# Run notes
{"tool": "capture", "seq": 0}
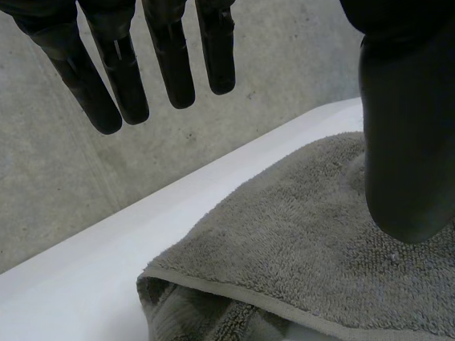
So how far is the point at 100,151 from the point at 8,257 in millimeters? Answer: 239 millimetres
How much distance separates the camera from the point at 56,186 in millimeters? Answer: 555 millimetres
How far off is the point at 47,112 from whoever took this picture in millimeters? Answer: 549 millimetres
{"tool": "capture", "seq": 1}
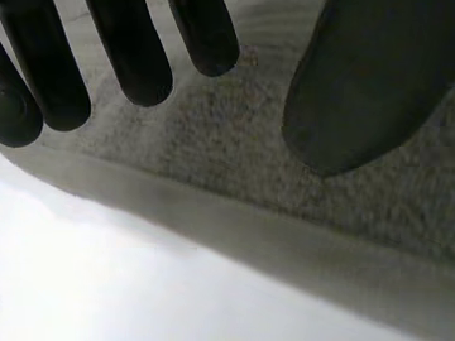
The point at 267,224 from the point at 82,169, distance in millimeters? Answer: 127 millimetres
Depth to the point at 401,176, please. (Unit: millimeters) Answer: 125 millimetres
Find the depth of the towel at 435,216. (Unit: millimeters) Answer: 117 millimetres
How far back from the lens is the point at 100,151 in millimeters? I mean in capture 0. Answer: 600 millimetres
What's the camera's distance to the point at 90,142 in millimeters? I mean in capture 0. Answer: 589 millimetres
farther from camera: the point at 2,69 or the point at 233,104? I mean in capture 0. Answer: the point at 233,104
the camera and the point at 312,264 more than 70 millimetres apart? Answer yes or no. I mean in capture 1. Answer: yes
